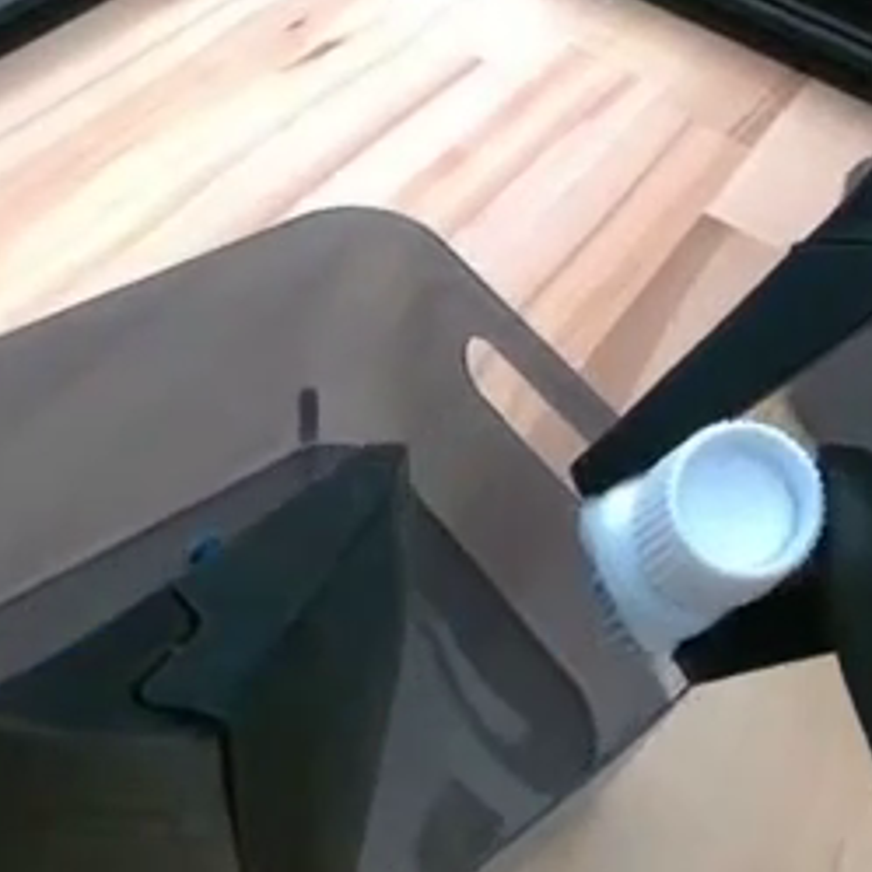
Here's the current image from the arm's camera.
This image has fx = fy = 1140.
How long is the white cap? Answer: Around 2.5 cm.
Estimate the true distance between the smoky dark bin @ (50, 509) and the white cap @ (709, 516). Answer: Around 20.8 cm.
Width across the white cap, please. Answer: Around 1.6 cm.
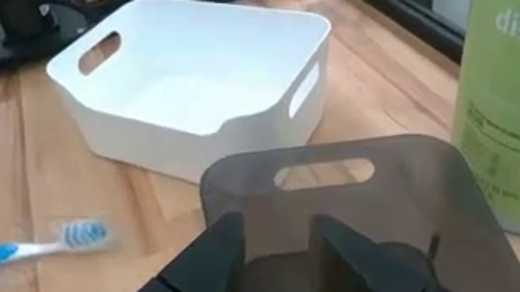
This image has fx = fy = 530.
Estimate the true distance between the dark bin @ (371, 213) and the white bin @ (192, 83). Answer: Around 23.7 cm.
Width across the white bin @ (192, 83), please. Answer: Around 21.5 cm.
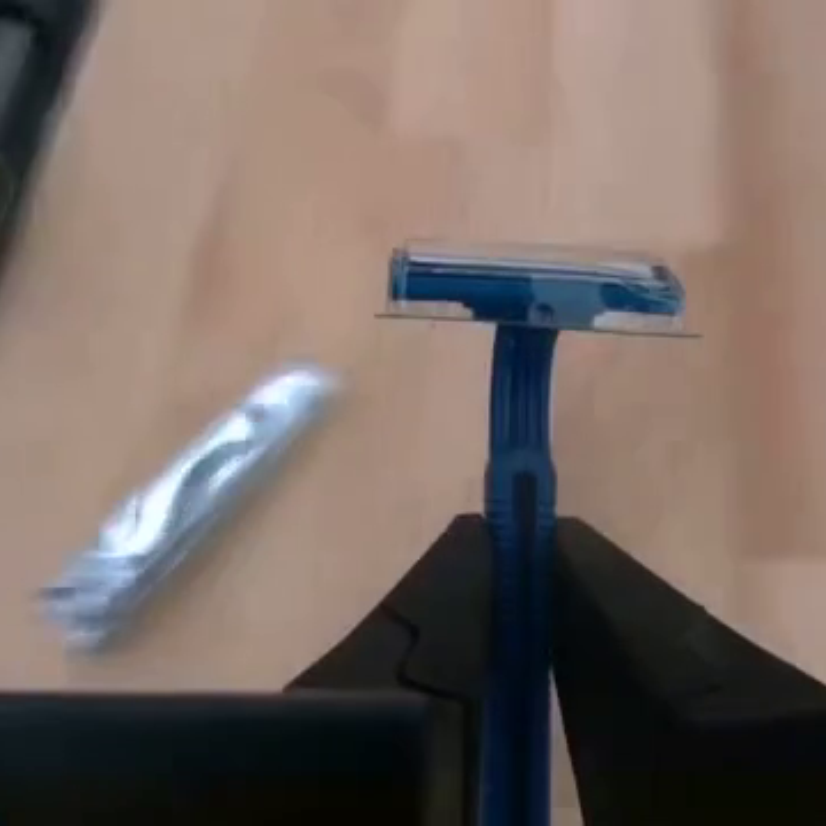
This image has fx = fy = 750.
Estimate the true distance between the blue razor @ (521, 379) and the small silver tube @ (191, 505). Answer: Around 9.5 cm.
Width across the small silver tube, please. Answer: Around 1.7 cm.
